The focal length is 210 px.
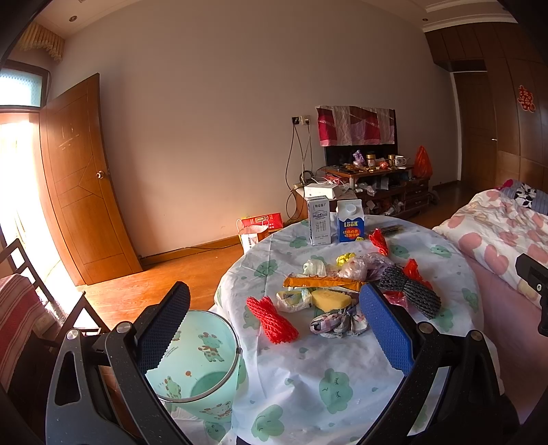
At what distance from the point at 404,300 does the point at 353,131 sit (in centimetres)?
184.4

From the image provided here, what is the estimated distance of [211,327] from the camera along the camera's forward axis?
41.4cm

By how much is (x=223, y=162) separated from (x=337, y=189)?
0.974 meters

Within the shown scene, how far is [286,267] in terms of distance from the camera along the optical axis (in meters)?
0.502

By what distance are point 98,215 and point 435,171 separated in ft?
14.047

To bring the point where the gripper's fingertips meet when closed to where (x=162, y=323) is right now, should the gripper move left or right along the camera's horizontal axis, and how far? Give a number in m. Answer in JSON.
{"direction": "left", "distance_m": 0.050}

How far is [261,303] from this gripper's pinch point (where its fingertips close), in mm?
256

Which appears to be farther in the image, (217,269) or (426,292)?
(217,269)

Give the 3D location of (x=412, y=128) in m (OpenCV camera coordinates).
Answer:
(1.795, -1.257, 2.114)

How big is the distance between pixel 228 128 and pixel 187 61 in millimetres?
770

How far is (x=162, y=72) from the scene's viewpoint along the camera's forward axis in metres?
1.271

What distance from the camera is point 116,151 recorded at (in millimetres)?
1386

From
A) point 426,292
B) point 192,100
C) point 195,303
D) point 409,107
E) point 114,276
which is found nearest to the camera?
point 426,292

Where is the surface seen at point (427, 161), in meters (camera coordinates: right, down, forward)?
(1.614, -0.669, 1.719)

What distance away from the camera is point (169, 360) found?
376 mm

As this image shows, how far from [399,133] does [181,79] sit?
95.73 inches

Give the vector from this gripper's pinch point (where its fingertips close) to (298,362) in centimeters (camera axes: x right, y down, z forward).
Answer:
(3.4, 16.2, 12.4)

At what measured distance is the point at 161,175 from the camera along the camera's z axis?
1.605 metres

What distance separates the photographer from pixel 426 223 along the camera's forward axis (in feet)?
5.923

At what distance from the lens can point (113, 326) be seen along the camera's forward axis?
1068 mm

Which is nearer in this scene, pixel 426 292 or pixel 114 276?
pixel 426 292

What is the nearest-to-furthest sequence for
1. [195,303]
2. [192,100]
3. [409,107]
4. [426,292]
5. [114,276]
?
1. [426,292]
2. [195,303]
3. [192,100]
4. [114,276]
5. [409,107]

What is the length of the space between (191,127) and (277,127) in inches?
29.41

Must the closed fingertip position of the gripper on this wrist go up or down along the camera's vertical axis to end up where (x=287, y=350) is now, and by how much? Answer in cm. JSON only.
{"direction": "down", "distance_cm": 15.7}

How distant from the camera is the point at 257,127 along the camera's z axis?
5.571ft

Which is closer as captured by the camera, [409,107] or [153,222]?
[153,222]

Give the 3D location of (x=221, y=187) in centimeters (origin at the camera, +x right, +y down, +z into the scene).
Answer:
(-46.3, -33.2, 179.6)
